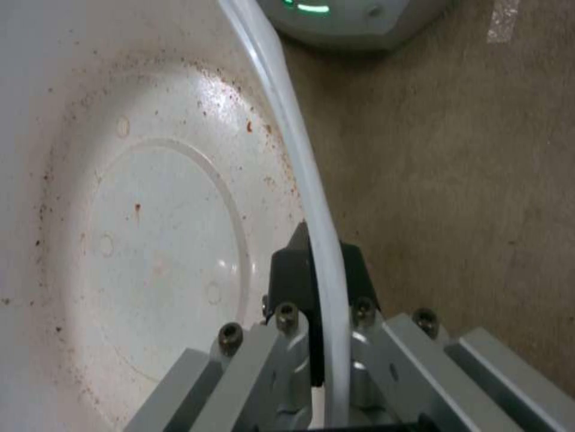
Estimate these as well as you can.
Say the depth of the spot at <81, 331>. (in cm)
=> about 18.1 cm
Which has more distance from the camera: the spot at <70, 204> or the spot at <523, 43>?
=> the spot at <523, 43>
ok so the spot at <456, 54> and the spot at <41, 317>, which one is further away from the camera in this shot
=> the spot at <456, 54>
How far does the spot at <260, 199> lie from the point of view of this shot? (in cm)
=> about 16.1 cm
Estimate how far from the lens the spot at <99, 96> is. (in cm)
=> about 17.0 cm
